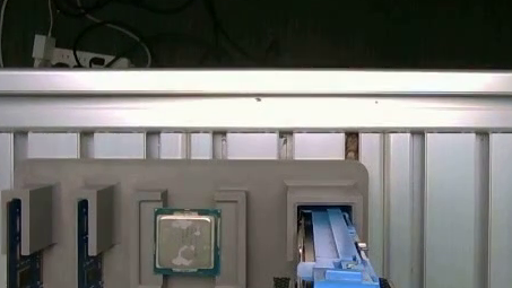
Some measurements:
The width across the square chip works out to 3.5 cm.
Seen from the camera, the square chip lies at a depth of 24.7 cm.
